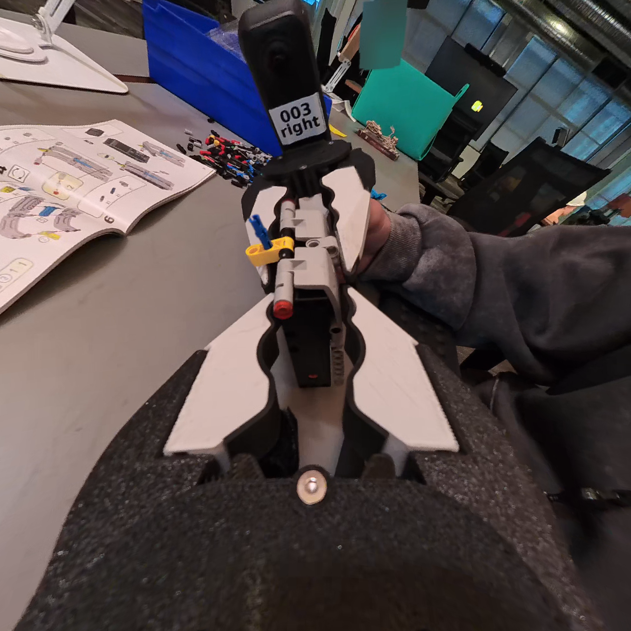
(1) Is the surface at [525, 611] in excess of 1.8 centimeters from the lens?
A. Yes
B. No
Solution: A.
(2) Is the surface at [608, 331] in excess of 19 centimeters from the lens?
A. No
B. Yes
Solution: B.
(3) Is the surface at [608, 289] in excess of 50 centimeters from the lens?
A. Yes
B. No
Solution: B.
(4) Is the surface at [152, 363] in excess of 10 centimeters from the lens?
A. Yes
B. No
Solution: A.
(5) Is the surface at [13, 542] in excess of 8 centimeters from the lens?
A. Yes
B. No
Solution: A.
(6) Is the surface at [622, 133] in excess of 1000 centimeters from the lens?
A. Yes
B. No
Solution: B.
